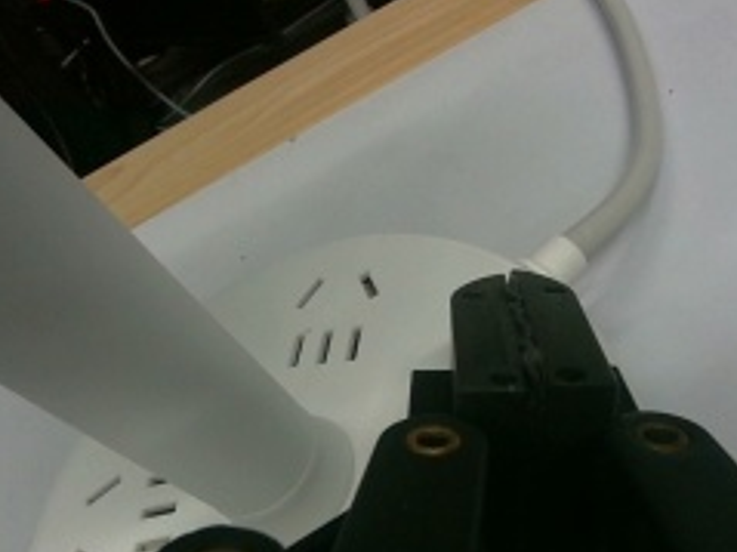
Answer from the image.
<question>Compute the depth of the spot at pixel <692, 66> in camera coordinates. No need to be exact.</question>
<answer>19 cm</answer>
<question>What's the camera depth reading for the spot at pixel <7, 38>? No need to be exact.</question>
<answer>150 cm</answer>
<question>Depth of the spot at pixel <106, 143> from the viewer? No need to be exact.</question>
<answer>165 cm</answer>
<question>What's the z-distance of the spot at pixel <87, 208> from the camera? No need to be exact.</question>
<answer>8 cm</answer>
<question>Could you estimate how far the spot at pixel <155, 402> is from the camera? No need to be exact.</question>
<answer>9 cm</answer>
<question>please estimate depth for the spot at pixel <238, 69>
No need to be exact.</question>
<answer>186 cm</answer>
